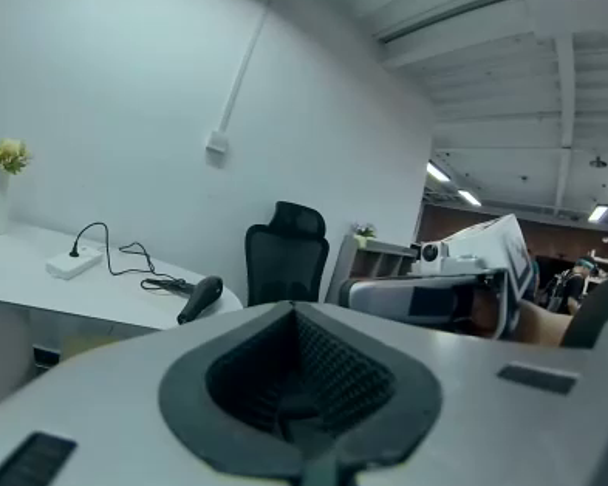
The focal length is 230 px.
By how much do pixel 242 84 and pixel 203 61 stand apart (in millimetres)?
226

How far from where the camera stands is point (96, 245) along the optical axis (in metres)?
0.794

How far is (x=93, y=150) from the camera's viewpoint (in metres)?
0.719

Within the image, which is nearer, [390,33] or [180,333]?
[180,333]

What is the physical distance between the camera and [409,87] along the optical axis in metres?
1.669

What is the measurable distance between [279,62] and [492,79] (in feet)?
6.206

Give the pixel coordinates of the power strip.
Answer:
[78, 263]

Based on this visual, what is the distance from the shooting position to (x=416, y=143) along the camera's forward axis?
188.8cm

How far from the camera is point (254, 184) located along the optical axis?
1.174 metres

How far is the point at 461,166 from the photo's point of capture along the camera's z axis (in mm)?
3399

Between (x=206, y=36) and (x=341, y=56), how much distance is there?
0.892m

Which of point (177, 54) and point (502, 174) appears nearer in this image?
point (177, 54)

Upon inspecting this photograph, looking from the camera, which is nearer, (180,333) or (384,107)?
(180,333)

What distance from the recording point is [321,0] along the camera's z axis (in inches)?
39.83

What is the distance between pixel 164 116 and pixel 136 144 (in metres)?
0.177

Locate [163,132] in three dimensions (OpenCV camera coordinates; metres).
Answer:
(-0.632, -0.467, 0.855)

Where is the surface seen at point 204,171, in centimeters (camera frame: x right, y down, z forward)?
(-47.3, -32.8, 101.4)

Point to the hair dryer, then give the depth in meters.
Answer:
[201,297], 0.699 meters

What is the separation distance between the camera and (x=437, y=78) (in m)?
1.643
